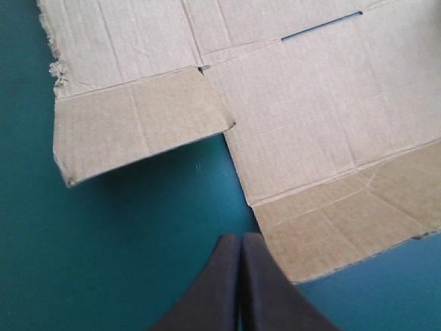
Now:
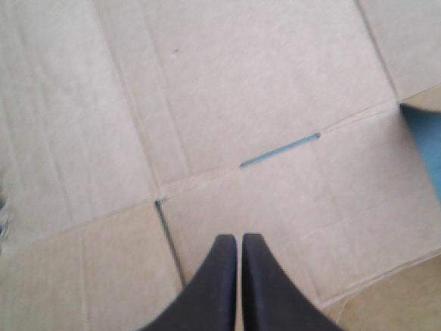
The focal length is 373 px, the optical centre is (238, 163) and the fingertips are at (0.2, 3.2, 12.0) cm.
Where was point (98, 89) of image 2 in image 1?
out of view
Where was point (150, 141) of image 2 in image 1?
[193, 12]
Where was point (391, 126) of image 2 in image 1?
[435, 5]
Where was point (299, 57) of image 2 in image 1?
out of view
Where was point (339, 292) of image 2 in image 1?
[375, 158]
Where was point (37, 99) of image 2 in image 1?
out of view
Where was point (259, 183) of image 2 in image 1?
[300, 55]
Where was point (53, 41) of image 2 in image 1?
out of view
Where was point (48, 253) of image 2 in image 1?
[101, 97]
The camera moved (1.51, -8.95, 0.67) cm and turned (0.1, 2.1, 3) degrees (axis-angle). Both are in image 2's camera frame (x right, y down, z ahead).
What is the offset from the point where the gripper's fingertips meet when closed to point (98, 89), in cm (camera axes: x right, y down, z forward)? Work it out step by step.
In image 1: out of view, so can't triangulate
Depth by eye ≈ 26.0 cm
Right of the camera = (x - centre x) · depth / focal length = (98 - 238) · 26.0 / 373 = -9.8 cm
Down from the camera = (y - centre y) · depth / focal length = (89 - 163) · 26.0 / 373 = -5.2 cm
Offset = (right, down, depth) - fingertips = (-9.8, -5.2, 26.0) - (0.2, 3.2, 12.0) = (-10.0, -8.4, 14.0) cm
Between the fingers? no
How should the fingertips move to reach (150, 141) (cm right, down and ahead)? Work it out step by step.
In image 1: (193, 12)
Lens distortion: small
Corrected for the turn = (193, 12) rotated by (-0.1, -2.1, -3) degrees = (171, 15)
Shift in y = 15 - 141 = -126 px
Pixels from centre = 15 - 163 = -148 px
Depth = (focal length · move down - pixels from centre · move ahead) / shift = (373 · (-8.95) - (-148) · 0.67) / (-126) = (-3338.35 - (-99.16)) / (-126) = -3239.19 / (-126) = 25.7 cm
Right of the camera = (x - centre x) · depth / focal length = (150 - 238) · 25.7 / 373 = -6.1 cm
Down from the camera = (y - centre y) · depth / focal length = (141 - 163) · 25.7 / 373 = -1.5 cm
Offset = (right, down, depth) - fingertips = (-6.1, -1.5, 25.7) - (0.2, 3.2, 12.0) = (-6.3, -4.7, 13.7) cm
Between the fingers? no
